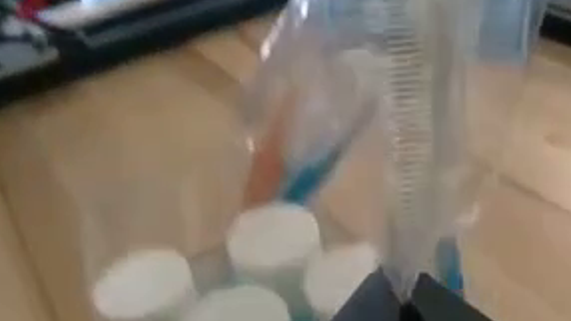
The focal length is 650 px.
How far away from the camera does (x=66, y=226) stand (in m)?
0.344

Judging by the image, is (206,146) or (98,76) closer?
(206,146)

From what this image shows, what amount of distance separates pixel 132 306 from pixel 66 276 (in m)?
0.183

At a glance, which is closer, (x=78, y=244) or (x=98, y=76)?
(x=78, y=244)

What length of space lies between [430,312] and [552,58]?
1.205 ft

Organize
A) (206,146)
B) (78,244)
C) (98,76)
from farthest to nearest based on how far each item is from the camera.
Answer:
(98,76), (206,146), (78,244)

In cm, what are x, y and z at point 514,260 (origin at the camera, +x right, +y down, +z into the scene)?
(9.8, 4.2, 26.7)

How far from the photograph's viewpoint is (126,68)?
0.495 metres

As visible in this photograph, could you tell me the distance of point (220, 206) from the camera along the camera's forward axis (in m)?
0.336

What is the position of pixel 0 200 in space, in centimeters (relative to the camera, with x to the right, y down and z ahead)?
(-15.6, 2.3, 37.3)

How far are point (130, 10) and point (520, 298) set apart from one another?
411 millimetres

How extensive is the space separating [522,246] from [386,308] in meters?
0.205

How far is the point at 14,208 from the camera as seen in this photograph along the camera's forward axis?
1.199 ft

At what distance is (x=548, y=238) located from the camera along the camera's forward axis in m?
0.274

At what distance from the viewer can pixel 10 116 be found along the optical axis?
45.9 centimetres

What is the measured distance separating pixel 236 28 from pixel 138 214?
0.230 meters

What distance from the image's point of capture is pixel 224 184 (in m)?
0.351

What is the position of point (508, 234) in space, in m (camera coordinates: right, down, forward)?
(0.100, 0.033, 0.281)

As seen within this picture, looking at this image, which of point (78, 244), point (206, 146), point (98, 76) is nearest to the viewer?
point (78, 244)

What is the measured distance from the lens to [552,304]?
24.3 cm

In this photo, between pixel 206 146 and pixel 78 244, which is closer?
pixel 78 244

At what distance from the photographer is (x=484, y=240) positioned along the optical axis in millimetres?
280

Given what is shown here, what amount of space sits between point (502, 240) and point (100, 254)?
189 millimetres
